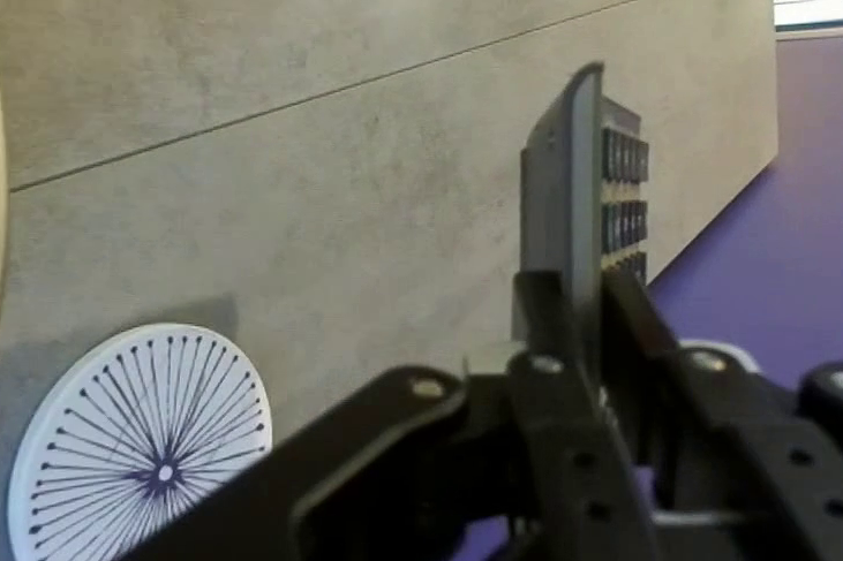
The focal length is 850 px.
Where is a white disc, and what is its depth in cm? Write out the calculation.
Location: (152, 424)
Edges: (11, 545), (238, 348)
Apparent size = √((238 − 11)² + (545 − 348)²) = 301 px
Actual size ≈ 9.6 cm
Distance = focal length × actual size ÷ apparent size = 850 × 9.6 ÷ 301 = 27.1 cm
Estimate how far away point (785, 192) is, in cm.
88.4
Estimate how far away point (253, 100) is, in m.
0.326
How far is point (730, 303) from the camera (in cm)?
70.2
